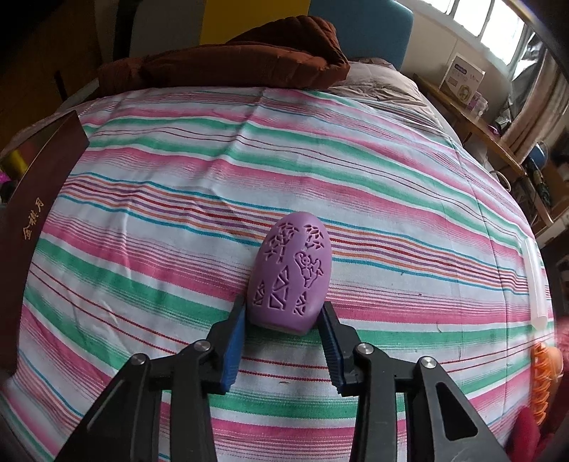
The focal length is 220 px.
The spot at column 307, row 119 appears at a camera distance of 22.3 centimeters.
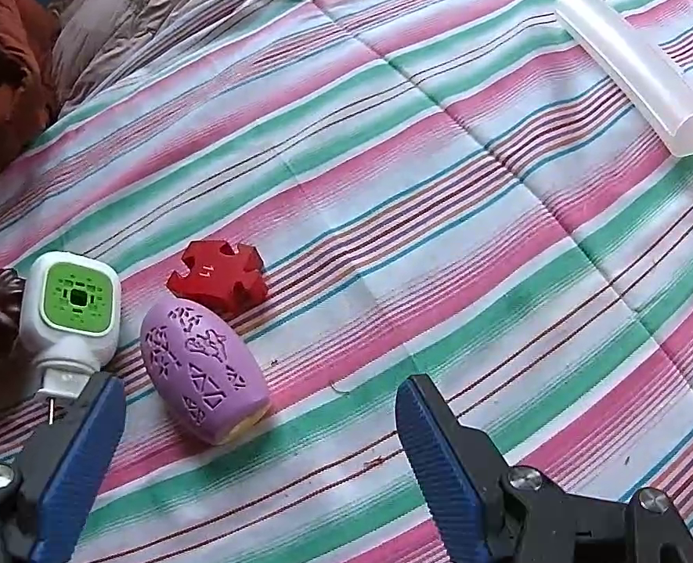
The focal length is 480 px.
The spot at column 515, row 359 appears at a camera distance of 19.2 centimeters.
